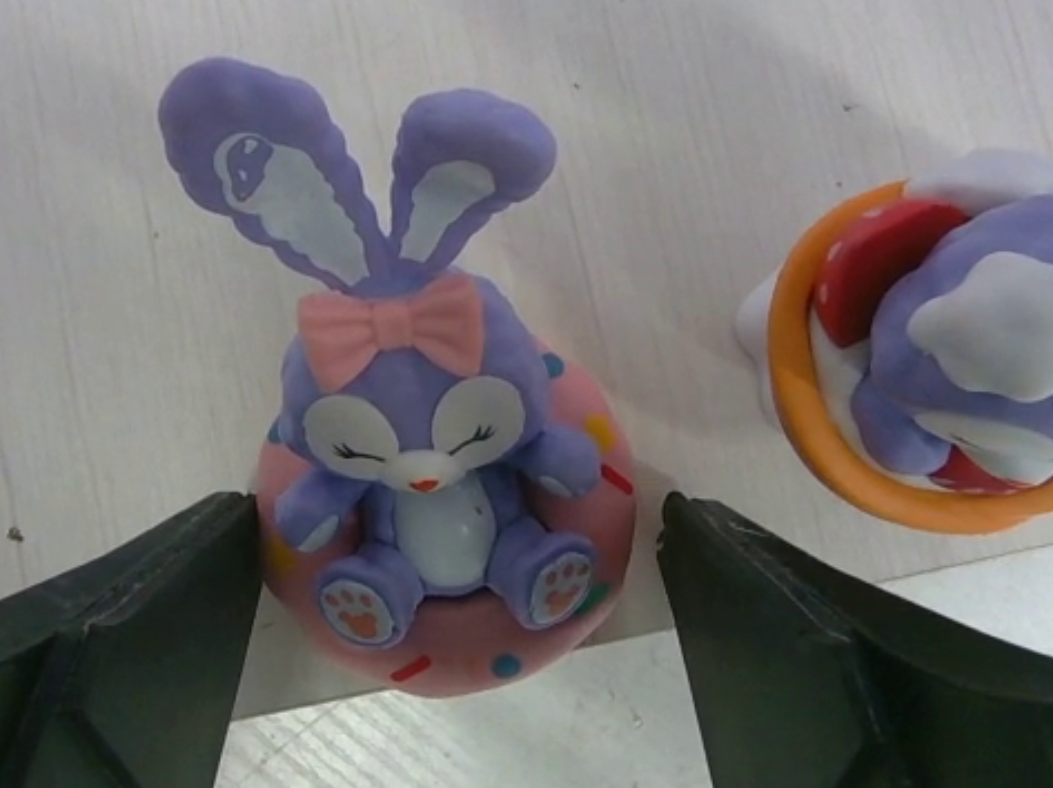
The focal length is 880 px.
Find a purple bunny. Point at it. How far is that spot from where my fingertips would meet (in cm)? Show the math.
Where the fingertips would meet: at (448, 477), depth ≈ 14.9 cm
Purple bunny: at (1027, 352), depth ≈ 8.3 cm
Ahead = object depth - fingertip depth = 8.3 - 14.9 = -6.6 cm
Right of the fingertips ≈ 5.6 cm
Down from the fingertips ≈ -2.0 cm
Straight-line distance = sqrt(ahead^2 + right^2 + down^2) = sqrt((-6.6)^2 + 5.6^2 + (-2.0)^2) = 8.9 cm
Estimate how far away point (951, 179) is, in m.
0.104
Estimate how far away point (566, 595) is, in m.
0.129
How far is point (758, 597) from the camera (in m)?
0.100
